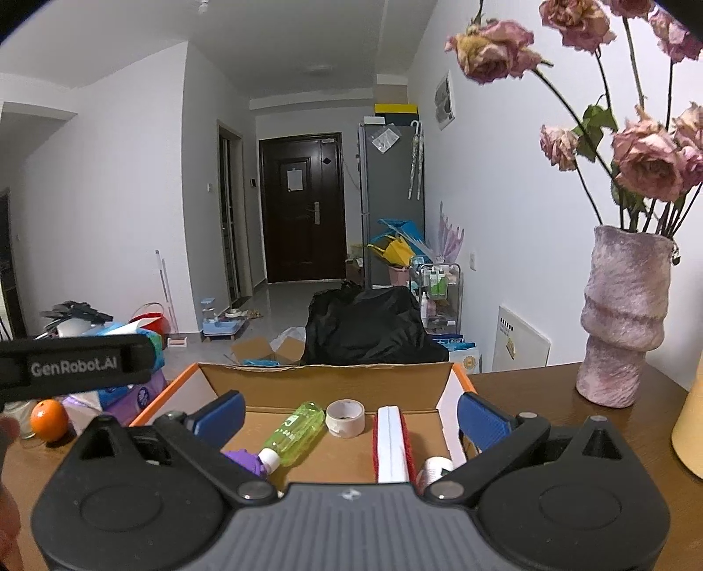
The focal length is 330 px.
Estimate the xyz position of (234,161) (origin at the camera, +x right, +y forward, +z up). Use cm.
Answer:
(-146.6, 354.3, 193.2)

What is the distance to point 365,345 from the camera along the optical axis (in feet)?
4.686

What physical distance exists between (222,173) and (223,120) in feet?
2.036

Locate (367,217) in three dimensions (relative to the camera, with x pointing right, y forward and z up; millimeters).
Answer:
(126, 2780, 877)

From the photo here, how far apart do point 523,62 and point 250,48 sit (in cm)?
332.6

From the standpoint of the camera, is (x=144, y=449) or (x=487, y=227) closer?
(x=144, y=449)

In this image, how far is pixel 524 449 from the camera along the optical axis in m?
0.068

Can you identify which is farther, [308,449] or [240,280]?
[240,280]

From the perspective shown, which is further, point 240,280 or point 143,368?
point 240,280

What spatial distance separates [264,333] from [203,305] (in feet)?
1.982

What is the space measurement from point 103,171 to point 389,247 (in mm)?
2679

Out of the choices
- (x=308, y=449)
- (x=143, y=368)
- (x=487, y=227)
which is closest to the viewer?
(x=143, y=368)

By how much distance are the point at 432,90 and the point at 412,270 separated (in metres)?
1.440

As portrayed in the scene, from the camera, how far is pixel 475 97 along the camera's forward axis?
4.257 feet

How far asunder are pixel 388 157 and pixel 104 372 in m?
2.927

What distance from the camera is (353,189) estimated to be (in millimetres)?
4357

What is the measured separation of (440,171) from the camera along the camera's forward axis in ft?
7.042

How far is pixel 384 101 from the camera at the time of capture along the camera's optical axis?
300.4 centimetres

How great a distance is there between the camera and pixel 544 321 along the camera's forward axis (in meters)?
0.987

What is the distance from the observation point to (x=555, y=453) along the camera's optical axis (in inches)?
2.92

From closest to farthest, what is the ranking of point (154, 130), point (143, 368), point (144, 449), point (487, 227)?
point (144, 449), point (143, 368), point (487, 227), point (154, 130)

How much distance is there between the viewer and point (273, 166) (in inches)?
165.42

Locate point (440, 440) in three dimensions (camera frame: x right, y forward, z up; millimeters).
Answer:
(99, 343, -139)
